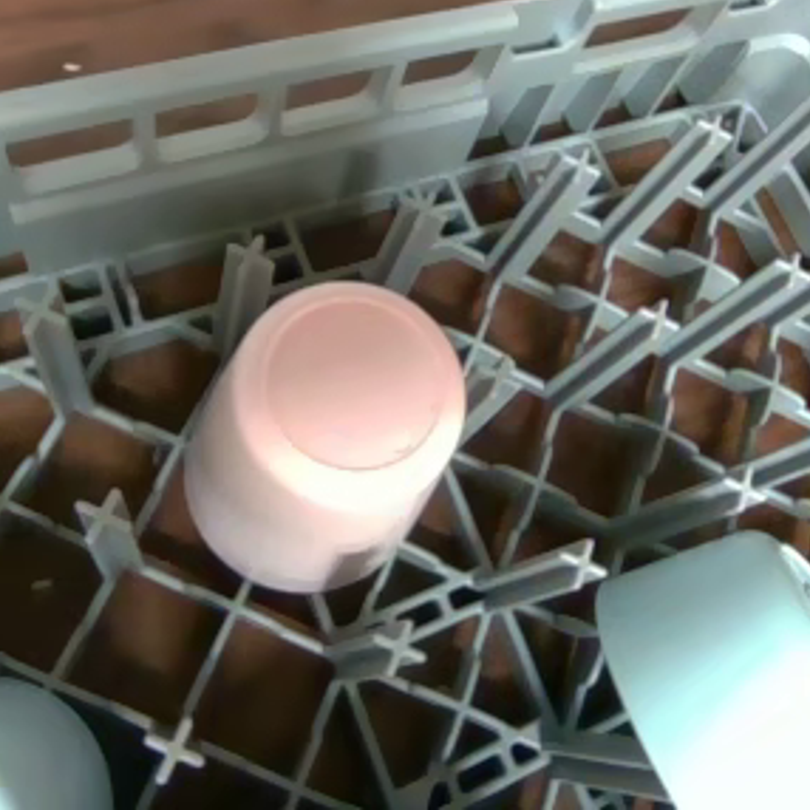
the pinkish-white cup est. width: 57 mm
